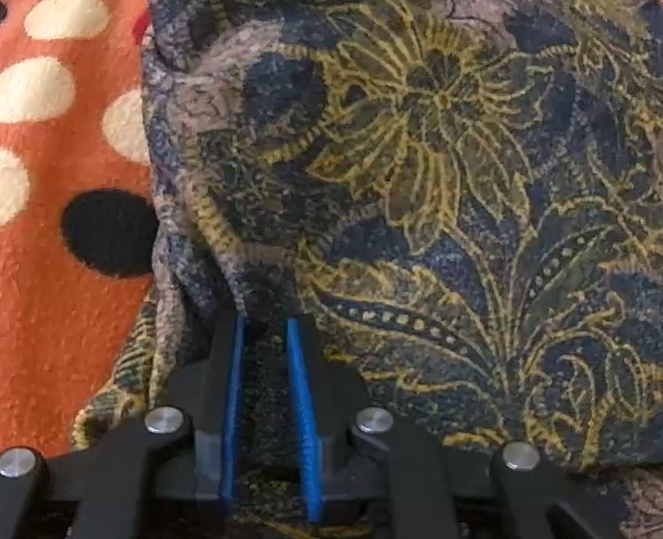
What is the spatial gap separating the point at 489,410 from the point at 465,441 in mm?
10

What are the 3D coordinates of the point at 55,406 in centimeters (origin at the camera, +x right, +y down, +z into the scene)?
(-6.4, 3.5, 9.7)

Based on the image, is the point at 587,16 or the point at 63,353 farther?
the point at 587,16

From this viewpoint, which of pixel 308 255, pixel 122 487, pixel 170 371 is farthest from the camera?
pixel 308 255

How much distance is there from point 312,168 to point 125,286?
0.060m

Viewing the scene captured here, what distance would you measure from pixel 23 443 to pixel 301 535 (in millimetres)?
66

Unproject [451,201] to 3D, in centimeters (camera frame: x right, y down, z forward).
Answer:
(3.5, -1.9, 13.6)

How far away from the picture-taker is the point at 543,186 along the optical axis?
145mm

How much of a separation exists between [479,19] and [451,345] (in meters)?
0.127

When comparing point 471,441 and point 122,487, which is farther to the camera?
point 471,441

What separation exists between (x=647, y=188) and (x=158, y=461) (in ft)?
0.594

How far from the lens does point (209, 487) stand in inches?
2.66

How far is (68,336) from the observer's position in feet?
0.349

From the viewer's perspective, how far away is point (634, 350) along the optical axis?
0.418 feet

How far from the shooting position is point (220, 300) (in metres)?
0.110

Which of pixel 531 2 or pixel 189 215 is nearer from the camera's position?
pixel 189 215

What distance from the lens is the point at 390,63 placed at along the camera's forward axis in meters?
0.144

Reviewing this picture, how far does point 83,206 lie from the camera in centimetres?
12.4

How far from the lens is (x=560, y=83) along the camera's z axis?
0.529 ft

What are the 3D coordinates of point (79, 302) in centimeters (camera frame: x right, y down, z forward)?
(-6.5, 1.0, 11.2)

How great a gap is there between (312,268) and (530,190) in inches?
3.05

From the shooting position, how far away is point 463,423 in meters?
0.109

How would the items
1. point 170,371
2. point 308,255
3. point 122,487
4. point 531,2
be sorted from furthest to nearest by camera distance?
1. point 531,2
2. point 308,255
3. point 170,371
4. point 122,487
